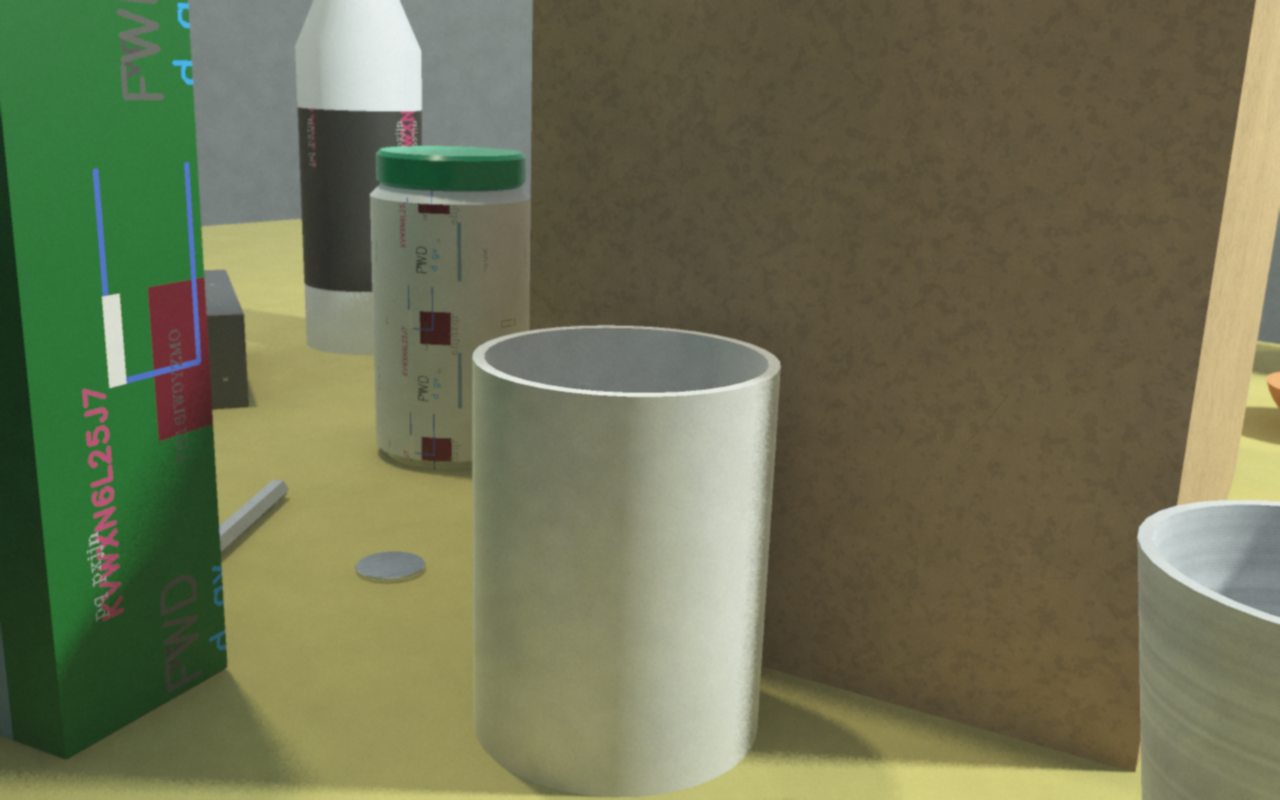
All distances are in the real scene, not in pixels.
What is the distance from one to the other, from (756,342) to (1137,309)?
105mm

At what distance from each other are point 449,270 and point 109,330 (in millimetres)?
226

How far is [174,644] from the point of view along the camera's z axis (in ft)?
1.143

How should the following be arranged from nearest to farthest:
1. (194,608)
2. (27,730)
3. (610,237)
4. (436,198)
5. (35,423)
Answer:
(35,423)
(27,730)
(194,608)
(610,237)
(436,198)

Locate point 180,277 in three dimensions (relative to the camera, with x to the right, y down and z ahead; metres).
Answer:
(-0.124, -0.033, 0.331)

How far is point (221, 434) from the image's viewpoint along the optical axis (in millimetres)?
600

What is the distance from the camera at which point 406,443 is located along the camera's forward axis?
0.553m

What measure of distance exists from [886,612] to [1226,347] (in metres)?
0.138

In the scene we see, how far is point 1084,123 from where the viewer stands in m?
0.303

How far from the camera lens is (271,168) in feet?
12.490

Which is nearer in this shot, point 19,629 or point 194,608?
point 19,629

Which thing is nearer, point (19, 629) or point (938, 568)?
point (19, 629)

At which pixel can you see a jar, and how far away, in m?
(442, 290), 0.531 m

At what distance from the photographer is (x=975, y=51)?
0.313m

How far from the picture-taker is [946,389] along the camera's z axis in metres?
0.335

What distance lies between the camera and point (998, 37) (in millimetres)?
309

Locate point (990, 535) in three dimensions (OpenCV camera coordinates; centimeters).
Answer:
(9.7, 3.7, 33.8)

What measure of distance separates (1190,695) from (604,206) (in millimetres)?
215
